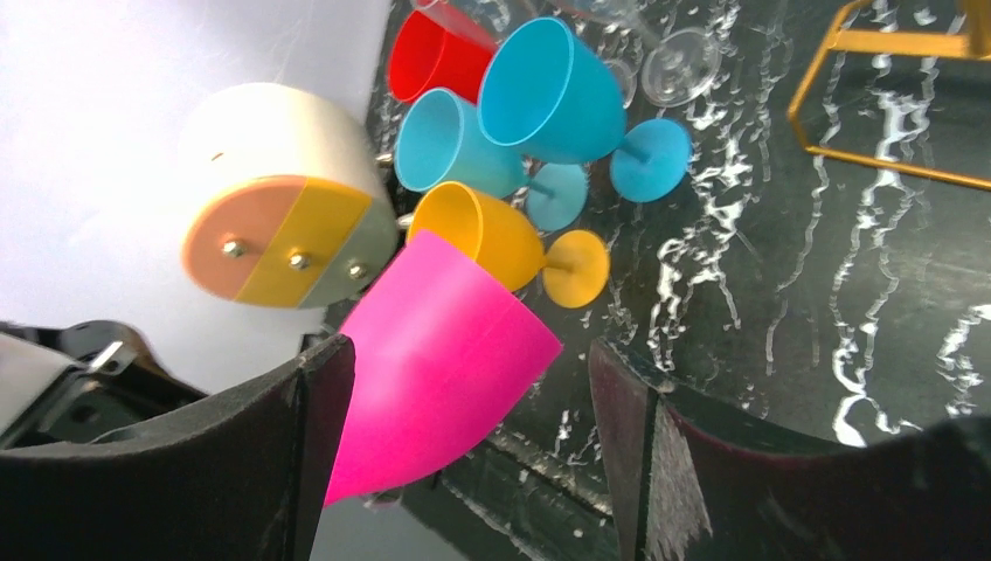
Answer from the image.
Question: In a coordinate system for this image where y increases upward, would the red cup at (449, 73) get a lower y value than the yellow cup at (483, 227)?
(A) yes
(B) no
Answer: (B)

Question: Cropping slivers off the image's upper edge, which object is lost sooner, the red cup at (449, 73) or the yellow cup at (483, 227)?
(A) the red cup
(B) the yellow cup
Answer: (A)

